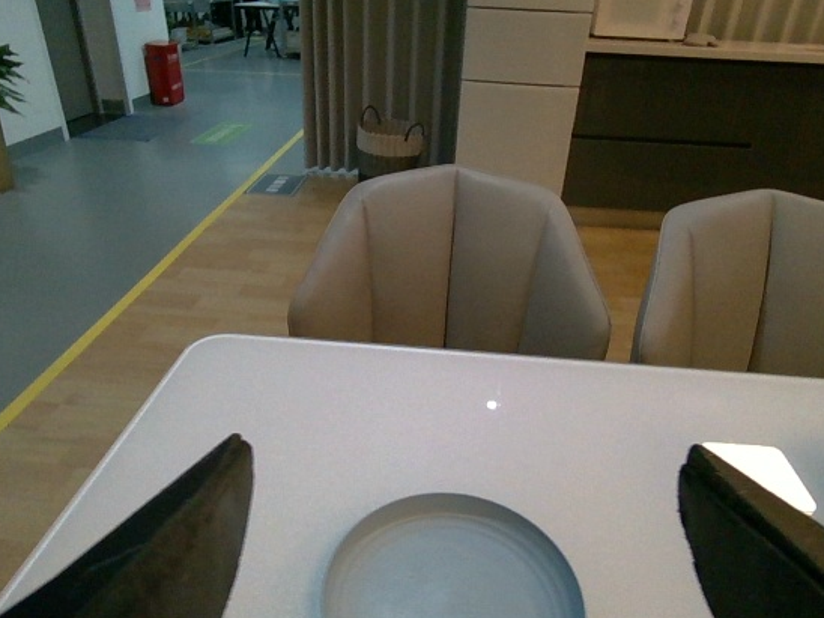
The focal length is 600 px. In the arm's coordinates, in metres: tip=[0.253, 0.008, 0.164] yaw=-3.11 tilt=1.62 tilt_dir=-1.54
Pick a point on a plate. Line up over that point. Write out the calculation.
Plate: at (453, 594)
Going straight down, the gripper lands: below the picture
Offset right in the picture ≈ 0.039 m
Offset up in the picture ≈ 0.248 m
Picture right, in the arm's axes = (cos(yaw), sin(yaw)) = (cos(-3.11), sin(-3.11)) = (-1.000, -0.032)
Picture up, in the arm's axes = (-sin(yaw), cos(yaw)) = (0.032, -1.000)
Move = offset right * picture right + offset up * picture up = 0.039 * (-1.000, -0.032) + 0.248 * (0.032, -1.000) = (-0.031, -0.249) m
Target = tip + move = (0.253, 0.008) + (-0.031, -0.249) = (0.222, -0.241) m
Length of the move = sqrt((-0.031)^2 + (-0.249)^2) = 0.251 m
Lined up to begin with (within 0.02 m)? 0.251 >= 0.02, so no
